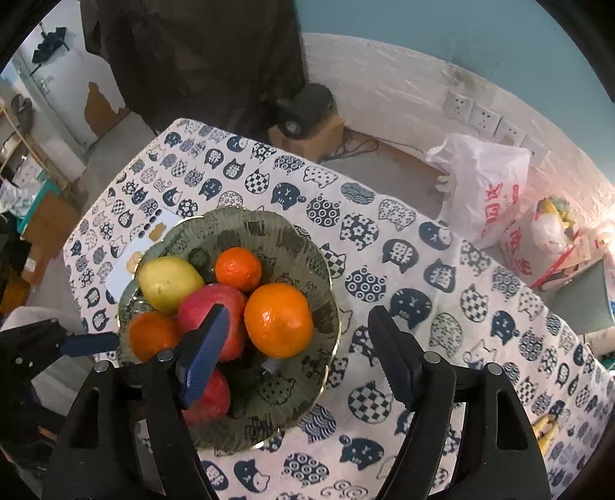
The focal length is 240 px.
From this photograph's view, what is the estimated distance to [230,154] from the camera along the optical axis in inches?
13.27

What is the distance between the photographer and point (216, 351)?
0.296 feet

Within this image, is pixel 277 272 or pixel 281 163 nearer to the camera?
pixel 277 272

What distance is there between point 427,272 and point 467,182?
0.432m

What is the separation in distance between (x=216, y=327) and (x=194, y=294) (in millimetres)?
106

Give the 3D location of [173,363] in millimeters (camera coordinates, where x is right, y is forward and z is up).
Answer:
(-44, 69, -41)

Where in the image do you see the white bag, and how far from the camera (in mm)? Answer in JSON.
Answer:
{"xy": [488, 184], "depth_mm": 417}

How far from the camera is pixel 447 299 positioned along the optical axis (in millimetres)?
187

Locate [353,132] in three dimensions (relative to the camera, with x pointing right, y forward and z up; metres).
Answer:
(0.219, 0.825, 0.452)

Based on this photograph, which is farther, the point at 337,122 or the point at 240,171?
the point at 337,122

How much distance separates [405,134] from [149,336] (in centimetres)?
83.8

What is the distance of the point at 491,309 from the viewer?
17.8 centimetres

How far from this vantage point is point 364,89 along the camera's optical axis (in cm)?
62.5

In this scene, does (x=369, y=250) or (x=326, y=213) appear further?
(x=326, y=213)

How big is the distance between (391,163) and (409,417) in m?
0.792

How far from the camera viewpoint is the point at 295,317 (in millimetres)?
177

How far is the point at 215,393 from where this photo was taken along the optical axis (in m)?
0.156

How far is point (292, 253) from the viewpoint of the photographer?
247mm
